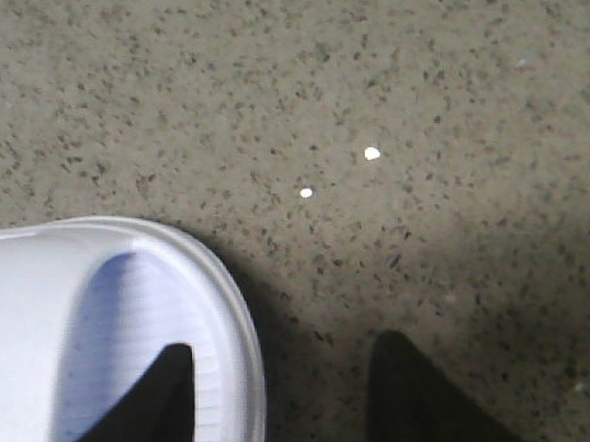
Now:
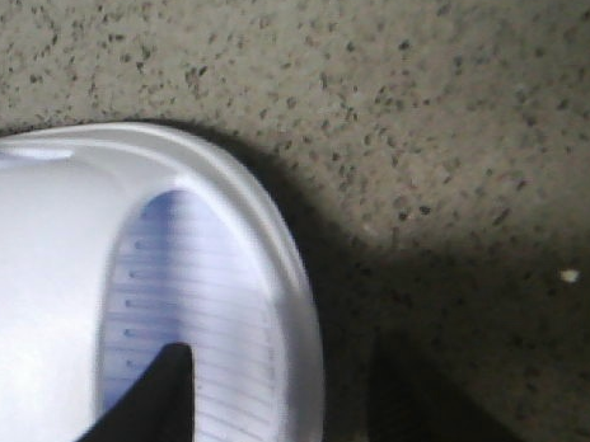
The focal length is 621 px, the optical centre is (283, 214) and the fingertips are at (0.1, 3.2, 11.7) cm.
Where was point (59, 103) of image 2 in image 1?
[13, 215]
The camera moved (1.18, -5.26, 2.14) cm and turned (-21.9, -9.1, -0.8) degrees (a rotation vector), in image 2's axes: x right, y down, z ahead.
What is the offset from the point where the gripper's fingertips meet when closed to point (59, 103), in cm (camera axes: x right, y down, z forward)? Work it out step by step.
In image 1: (13, 215)
Lens distortion: small
With the camera's turn undone = (13, 215) rotated by (21.9, 9.1, 0.8) degrees = (111, -31)
Disparity in y = -31 − 103 = -134 px
Pixels from centre = -31 − 214 = -245 px
Depth = (focal length × move down − pixels from centre × move ahead) / disparity = (621 × (-5.26) − (-245) × 2.14) / (-134) = (-3266.46 − (-524.3)) / (-134) = -2742.16 / (-134) = 20.5 cm
Right of the camera = (x − centre x) × depth / focal length = (59 − 283) × 20.5 / 621 = -7.4 cm
Down from the camera = (y − centre y) × depth / focal length = (103 − 214) × 20.5 / 621 = -3.7 cm
From the fingertips = (right, down, depth) − fingertips = (-7.4, -3.7, 20.5) − (0.1, 3.2, 11.7) = (-7.5, -6.9, 8.8) cm
Between the fingers? no
